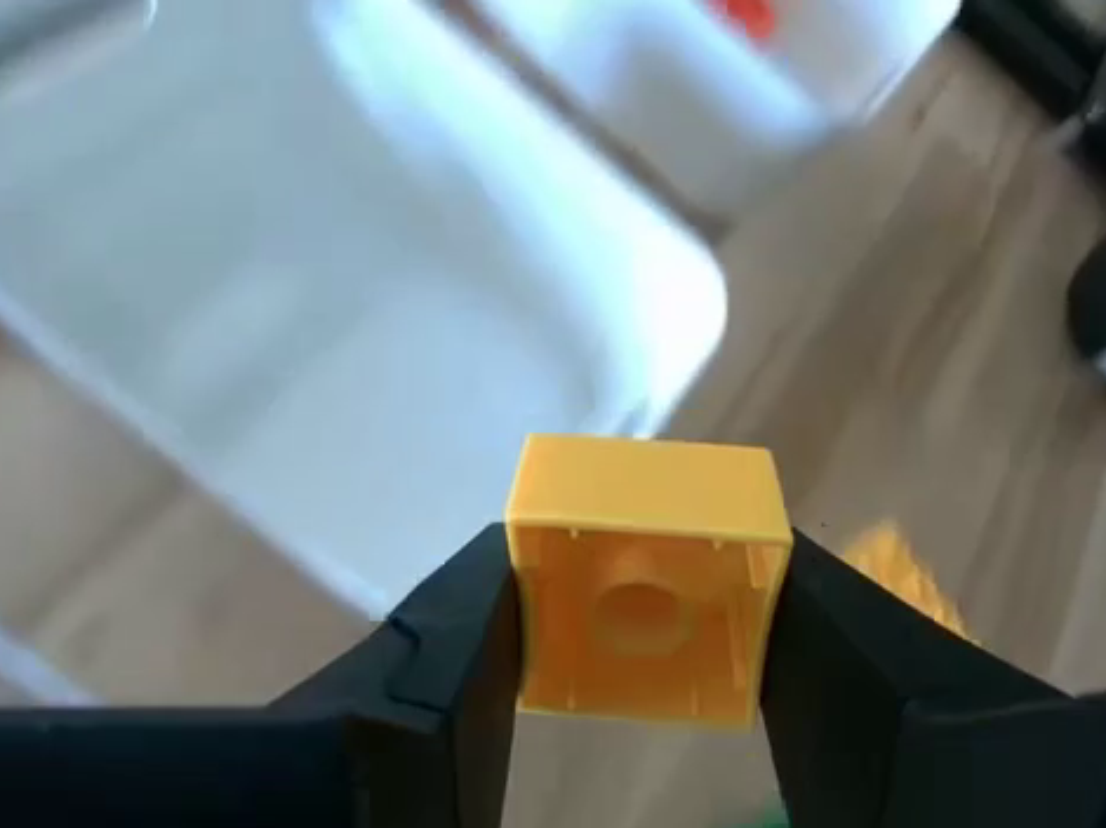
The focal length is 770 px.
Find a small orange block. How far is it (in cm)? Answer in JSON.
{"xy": [648, 532], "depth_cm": 8.6}
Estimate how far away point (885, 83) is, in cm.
28.6
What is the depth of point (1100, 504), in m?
0.371
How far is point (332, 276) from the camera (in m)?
0.269
